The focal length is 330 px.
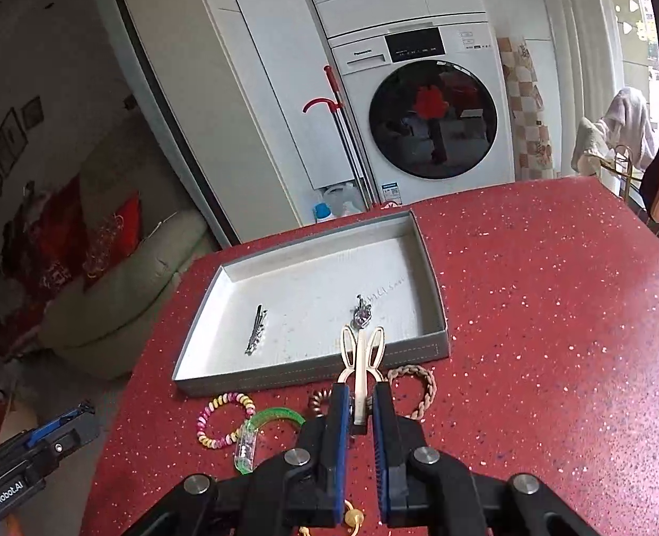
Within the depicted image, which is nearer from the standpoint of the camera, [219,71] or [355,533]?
[355,533]

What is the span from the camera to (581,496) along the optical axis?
12.7cm

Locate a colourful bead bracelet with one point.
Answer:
(223, 419)

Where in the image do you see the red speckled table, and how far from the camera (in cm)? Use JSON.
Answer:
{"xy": [579, 374], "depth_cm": 19.8}

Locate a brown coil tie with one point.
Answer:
[317,403]

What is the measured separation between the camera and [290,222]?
1.164 m

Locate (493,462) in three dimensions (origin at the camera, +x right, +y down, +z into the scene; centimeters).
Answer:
(11.4, 13.4, 17.8)

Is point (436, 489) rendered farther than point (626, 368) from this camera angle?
No

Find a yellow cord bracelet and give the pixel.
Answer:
[332, 533]

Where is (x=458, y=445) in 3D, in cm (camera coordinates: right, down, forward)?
(9.4, 12.8, 20.0)

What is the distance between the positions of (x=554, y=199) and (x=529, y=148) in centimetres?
100.1

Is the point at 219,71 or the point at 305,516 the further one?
the point at 219,71

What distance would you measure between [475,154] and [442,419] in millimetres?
1214

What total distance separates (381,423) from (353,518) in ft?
0.508

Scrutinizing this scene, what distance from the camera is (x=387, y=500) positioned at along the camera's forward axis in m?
0.056

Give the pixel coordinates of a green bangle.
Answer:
(266, 427)

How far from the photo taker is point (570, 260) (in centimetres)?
29.3

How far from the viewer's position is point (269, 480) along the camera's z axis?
6.1 cm

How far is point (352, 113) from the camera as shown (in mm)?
1126

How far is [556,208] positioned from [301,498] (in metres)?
0.468

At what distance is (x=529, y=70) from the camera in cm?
94.2

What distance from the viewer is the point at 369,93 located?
1086 millimetres

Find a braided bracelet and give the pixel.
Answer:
[417,382]
